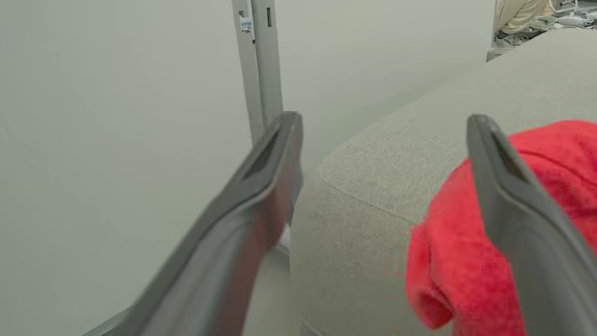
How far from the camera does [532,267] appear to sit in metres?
0.07

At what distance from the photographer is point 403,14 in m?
0.97

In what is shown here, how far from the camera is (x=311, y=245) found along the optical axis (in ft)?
1.79

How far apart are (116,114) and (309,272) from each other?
344 millimetres

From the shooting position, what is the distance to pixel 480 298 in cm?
14.0

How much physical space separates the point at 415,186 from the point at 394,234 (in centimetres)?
6.0

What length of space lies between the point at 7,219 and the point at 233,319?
61.1 cm

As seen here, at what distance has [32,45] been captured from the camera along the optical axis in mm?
525

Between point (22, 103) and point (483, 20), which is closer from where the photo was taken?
point (22, 103)

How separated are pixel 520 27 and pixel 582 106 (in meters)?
1.68

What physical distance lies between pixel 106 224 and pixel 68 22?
11.45 inches

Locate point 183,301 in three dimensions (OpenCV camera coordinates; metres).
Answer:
(-0.016, 0.019, 0.068)

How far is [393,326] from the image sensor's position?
46.7cm

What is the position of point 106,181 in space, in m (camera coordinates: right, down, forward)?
(-0.267, 0.016, 0.644)

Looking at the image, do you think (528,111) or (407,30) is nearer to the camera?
(528,111)

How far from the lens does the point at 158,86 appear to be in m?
0.64

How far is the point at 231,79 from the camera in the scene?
0.72 m

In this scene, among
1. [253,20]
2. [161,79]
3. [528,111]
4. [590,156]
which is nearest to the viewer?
[590,156]

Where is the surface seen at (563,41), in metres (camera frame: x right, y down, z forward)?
(0.658, -0.307, 0.904)

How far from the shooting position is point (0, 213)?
572 millimetres

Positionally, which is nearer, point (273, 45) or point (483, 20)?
point (273, 45)

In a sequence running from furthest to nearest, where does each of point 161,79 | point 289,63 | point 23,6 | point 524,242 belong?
point 289,63
point 161,79
point 23,6
point 524,242

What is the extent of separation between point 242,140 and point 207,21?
0.22 metres
